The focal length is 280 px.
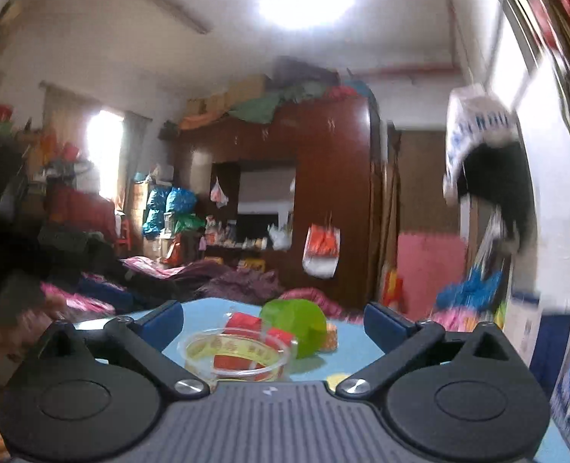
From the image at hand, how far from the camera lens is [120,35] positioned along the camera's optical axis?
248.6 cm

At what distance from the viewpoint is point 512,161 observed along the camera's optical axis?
101.7cm

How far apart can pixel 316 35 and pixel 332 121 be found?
111.3cm

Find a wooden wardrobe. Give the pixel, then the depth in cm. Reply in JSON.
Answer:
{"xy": [327, 188], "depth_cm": 267.5}

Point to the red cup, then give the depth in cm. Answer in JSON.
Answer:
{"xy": [247, 325], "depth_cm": 26.0}

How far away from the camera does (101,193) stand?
9.628 feet

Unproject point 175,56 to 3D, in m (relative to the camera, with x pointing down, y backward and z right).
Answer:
(-2.390, -3.121, -1.453)

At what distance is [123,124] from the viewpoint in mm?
3496

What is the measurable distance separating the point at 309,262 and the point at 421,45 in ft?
8.98

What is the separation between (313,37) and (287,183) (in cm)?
180.4

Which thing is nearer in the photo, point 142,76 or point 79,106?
point 79,106

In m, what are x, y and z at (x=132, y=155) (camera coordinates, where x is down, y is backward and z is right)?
(-1.135, -3.647, -2.228)

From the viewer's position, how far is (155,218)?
3.31 m

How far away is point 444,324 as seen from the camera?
1034mm

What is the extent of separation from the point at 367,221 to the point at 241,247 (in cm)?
141.8

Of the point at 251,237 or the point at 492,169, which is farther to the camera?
the point at 251,237

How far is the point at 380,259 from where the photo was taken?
263.4 centimetres

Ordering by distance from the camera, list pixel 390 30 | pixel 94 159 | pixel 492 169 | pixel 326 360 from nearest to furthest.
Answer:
pixel 326 360 → pixel 492 169 → pixel 390 30 → pixel 94 159

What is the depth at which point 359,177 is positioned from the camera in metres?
2.53
